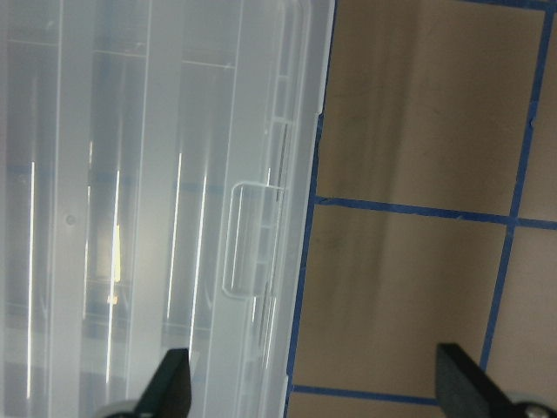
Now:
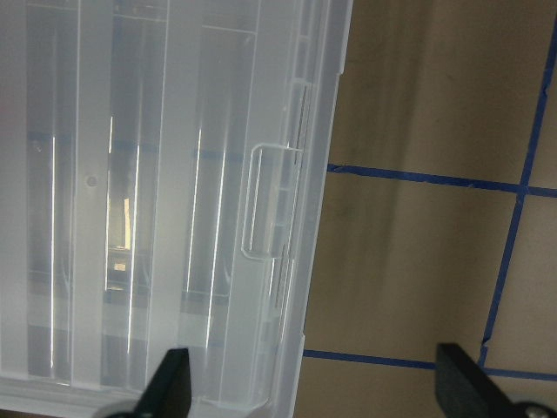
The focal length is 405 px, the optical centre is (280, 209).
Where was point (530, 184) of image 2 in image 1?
[519, 215]
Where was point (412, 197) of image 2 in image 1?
[399, 229]
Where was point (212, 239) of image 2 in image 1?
[193, 274]
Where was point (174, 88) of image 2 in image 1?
[154, 123]
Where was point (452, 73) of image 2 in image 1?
[438, 105]
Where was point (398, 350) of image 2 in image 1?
[388, 386]
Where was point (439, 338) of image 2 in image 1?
[431, 374]
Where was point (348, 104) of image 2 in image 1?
[333, 136]
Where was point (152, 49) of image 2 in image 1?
[133, 84]
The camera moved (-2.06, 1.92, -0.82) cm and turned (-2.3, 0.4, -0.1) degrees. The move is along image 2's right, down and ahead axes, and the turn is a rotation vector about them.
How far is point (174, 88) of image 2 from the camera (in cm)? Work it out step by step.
In image 1: (154, 123)
Lens distortion: small
Without the rotation = (154, 123) rotated by (2.3, -0.4, 0.1) degrees = (150, 105)
Disparity in x = 150 - 174 = -24 px
Pixels from centre = 150 - 280 = -130 px
Depth = (focal length · move right - pixels from centre · move ahead) / disparity = (405 · (-2.06) - (-130) · (-0.82)) / (-24) = (-834.3 - 106.6) / (-24) = -940.9 / (-24) = 39.2 cm
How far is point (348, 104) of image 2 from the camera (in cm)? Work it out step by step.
In image 1: (333, 136)
Lens distortion: small
Without the rotation = (333, 136) rotated by (2.3, -0.4, 0.1) degrees = (331, 119)
Disparity in x = 331 - 348 = -17 px
Pixels from centre = 331 - 280 = 51 px
Depth = (focal length · move right - pixels from centre · move ahead) / disparity = (405 · (-2.06) - 51 · (-0.82)) / (-17) = (-834.3 - (-41.82)) / (-17) = -792.48 / (-17) = 46.6 cm
